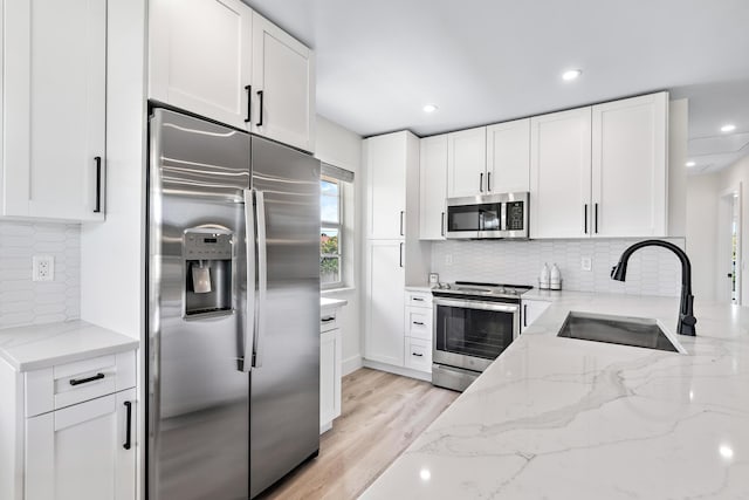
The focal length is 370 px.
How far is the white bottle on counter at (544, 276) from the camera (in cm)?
345.1
